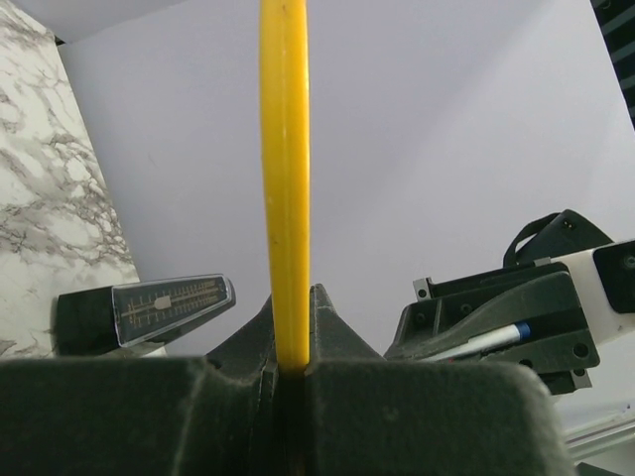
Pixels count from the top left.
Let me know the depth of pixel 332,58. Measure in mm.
About 728 millimetres.
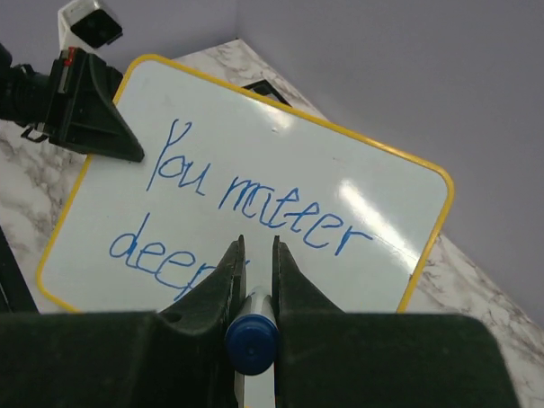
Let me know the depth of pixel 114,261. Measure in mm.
About 357 millimetres.
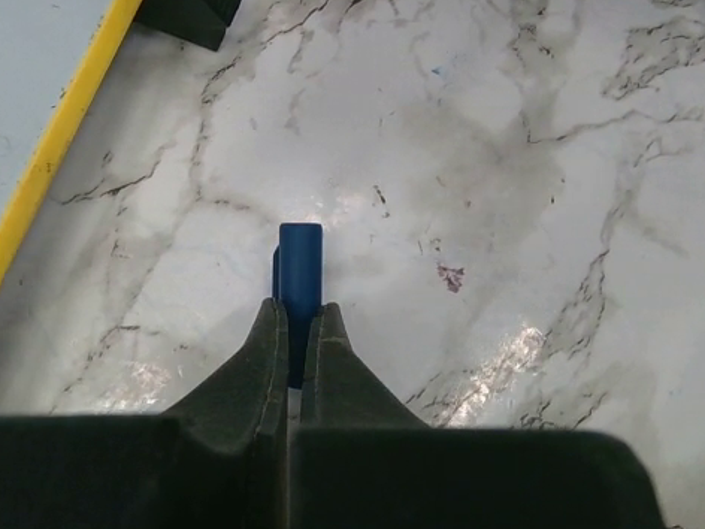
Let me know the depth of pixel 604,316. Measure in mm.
About 172 millimetres.
